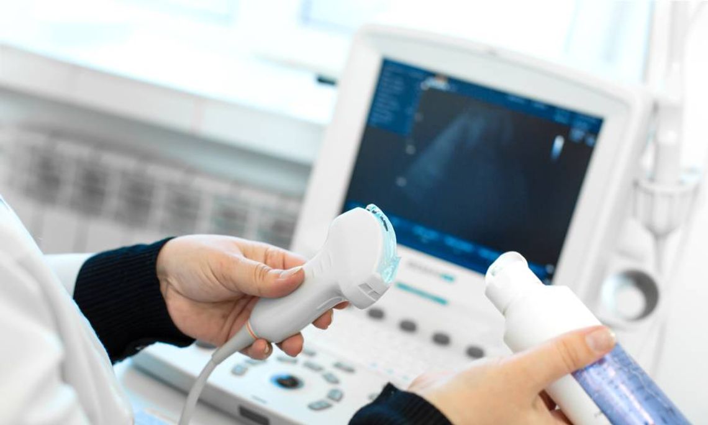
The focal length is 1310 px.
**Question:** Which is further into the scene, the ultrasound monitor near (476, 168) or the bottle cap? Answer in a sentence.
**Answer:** Between the ultrasound monitor near (476, 168) and the bottle cap, the more distant from the lens is the ultrasound monitor.

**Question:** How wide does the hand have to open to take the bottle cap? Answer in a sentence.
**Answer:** The real-world width of the bottle cap is close to 0.03m.

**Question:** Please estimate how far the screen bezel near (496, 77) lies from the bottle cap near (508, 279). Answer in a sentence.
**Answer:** Going straight from the screen bezel near (496, 77) to the bottle cap near (508, 279) covers 0.38m.

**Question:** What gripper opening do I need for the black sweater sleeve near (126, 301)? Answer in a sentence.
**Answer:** The real width of the black sweater sleeve near (126, 301) is roughly 0.08m.

